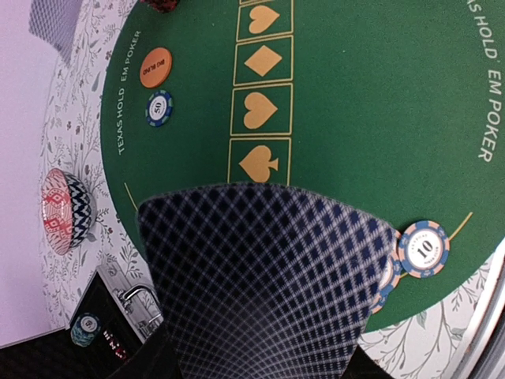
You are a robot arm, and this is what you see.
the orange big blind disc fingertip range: 0.276 m.
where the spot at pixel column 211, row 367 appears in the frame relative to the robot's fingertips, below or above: Below.
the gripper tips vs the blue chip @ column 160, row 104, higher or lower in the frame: Lower.
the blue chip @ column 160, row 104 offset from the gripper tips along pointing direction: 0.213 m.
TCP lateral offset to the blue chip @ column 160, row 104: Left by 0.096 m.
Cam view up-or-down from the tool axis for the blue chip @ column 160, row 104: Up.
